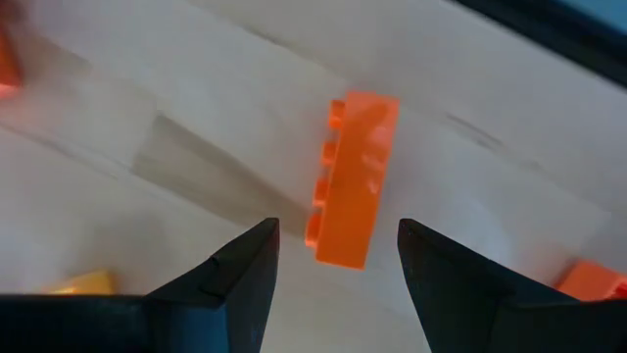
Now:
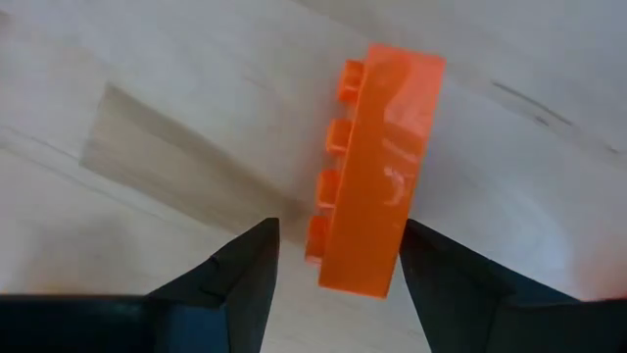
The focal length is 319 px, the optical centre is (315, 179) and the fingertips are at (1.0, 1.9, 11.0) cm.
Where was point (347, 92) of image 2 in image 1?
[335, 121]
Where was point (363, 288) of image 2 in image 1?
[349, 262]
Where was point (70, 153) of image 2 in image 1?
[121, 162]
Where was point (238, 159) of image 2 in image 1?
[252, 168]
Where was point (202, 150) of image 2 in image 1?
[225, 162]
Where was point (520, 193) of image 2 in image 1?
[467, 194]
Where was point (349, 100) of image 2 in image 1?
[336, 127]
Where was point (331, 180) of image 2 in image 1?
[323, 184]
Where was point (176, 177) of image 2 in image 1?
[204, 183]
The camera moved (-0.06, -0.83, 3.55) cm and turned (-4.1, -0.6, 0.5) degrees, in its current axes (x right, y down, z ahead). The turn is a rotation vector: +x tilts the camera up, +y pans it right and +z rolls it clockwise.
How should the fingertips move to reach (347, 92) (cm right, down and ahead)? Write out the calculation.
Same point in image 1: (335, 121)
Lens distortion: small, but the point shifts too little to triangulate reliably
Estimated depth ≈ 9.3 cm
Right of the camera = (x - centre x) · depth / focal length = (347 - 315) · 9.3 / 319 = 0.9 cm
Down from the camera = (y - centre y) · depth / focal length = (92 - 179) · 9.3 / 319 = -2.5 cm
From the fingertips = (right, down, depth) - fingertips = (0.9, -2.5, 9.3) - (1.0, 1.9, 11.0) = (-0.1, -4.4, -1.7) cm
Would closing now pinch that exact spot? no
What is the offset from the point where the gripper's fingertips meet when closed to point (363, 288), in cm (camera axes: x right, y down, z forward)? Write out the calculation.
Same point in image 1: (349, 262)
Lens distortion: small
Without the rotation = (349, 262) rotated by (4.1, 0.6, -0.5) degrees = (352, 238)
Shift in y = 238 - 288 = -50 px
Pixels from centre = 238 - 179 = 59 px
Depth = (focal length · move down - pixels from centre · move ahead) / shift = (319 · (-0.83) - 59 · 3.55) / (-50) = (-264.77 - 209.45) / (-50) = -474.22 / (-50) = 9.5 cm
Right of the camera = (x - centre x) · depth / focal length = (363 - 315) · 9.5 / 319 = 1.4 cm
Down from the camera = (y - centre y) · depth / focal length = (288 - 179) · 9.5 / 319 = 3.2 cm
From the fingertips = (right, down, depth) - fingertips = (1.4, 3.2, 9.5) - (1.0, 1.9, 11.0) = (0.4, 1.3, -1.5) cm
Would closing now pinch that exact spot? yes
